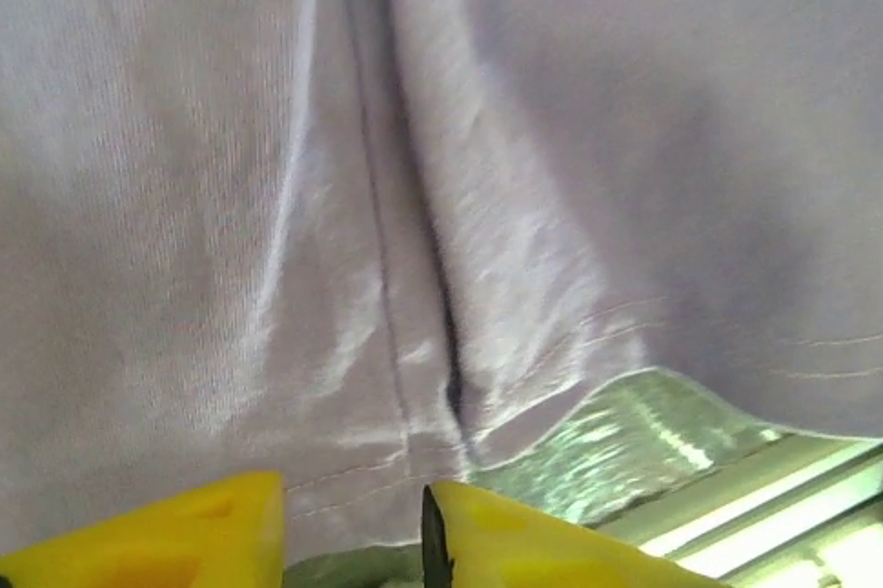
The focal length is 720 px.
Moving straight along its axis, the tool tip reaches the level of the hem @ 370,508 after 4 cm.
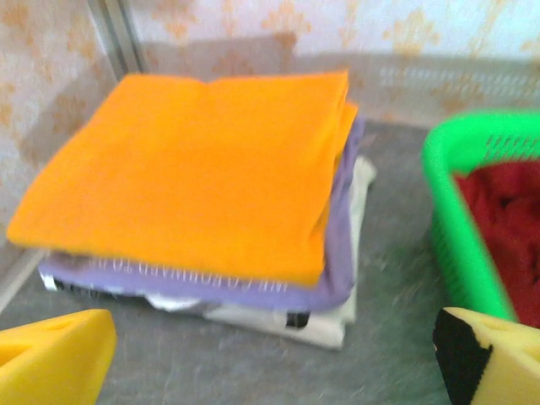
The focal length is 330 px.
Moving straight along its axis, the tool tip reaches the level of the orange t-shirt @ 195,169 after 16 cm.
